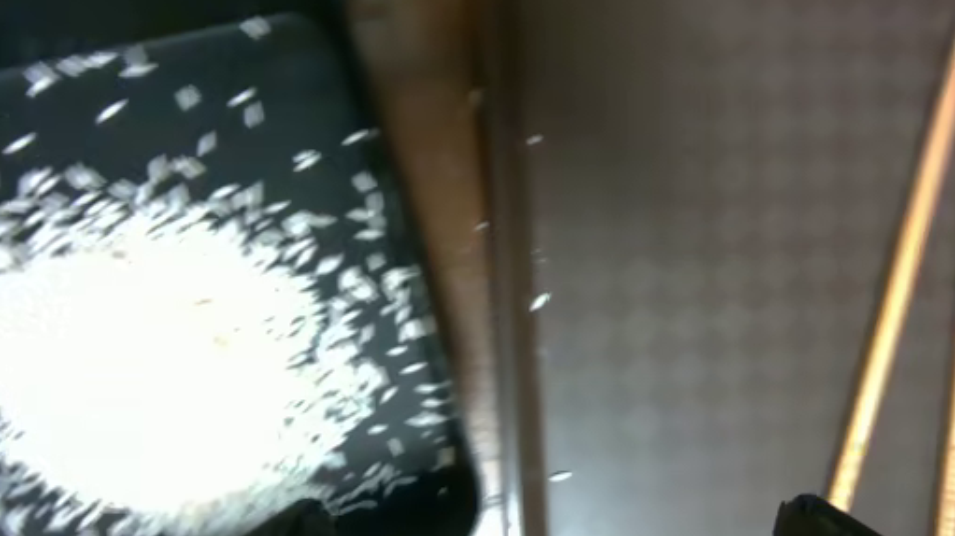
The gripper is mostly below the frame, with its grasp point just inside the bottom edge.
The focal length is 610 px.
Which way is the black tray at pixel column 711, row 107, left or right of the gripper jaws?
right
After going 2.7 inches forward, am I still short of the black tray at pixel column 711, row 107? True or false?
true
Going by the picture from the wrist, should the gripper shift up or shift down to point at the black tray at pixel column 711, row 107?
up
